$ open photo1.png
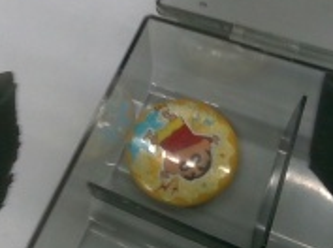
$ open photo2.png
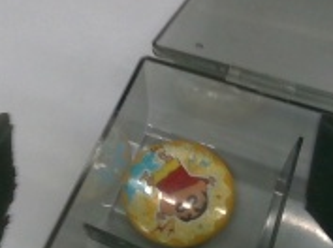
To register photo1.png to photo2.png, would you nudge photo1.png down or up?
down
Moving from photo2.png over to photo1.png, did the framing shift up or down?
down
